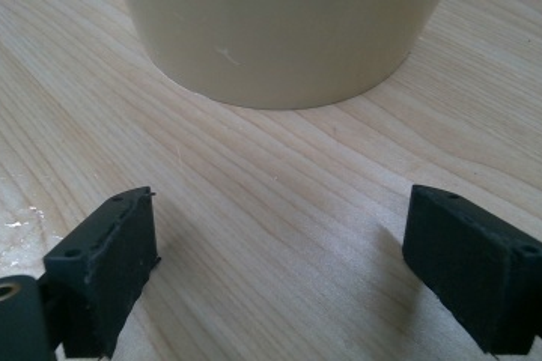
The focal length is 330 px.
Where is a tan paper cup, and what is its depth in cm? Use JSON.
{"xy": [270, 54], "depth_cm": 10.6}
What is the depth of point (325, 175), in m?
0.116
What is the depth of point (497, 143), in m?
0.122
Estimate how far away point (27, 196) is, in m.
0.112
